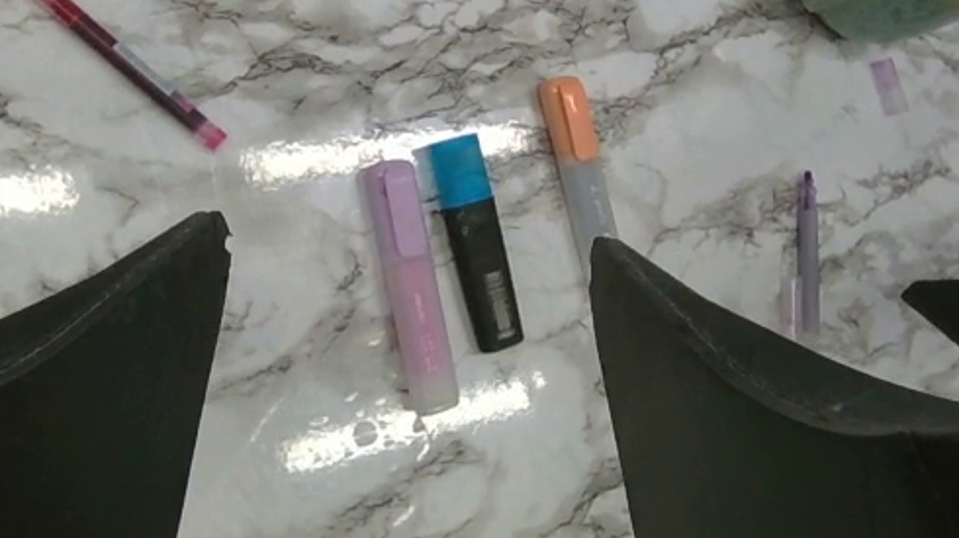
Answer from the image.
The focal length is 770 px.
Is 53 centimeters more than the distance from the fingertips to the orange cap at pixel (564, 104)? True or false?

True

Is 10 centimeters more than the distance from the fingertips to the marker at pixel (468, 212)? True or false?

False

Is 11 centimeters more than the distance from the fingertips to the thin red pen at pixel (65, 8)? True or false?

False

